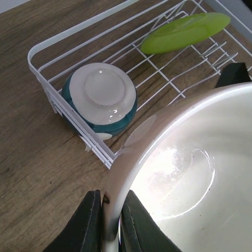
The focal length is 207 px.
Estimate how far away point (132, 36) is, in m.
0.425
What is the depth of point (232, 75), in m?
0.170
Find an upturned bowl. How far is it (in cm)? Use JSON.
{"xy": [101, 100], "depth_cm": 26.3}
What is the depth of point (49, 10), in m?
0.398
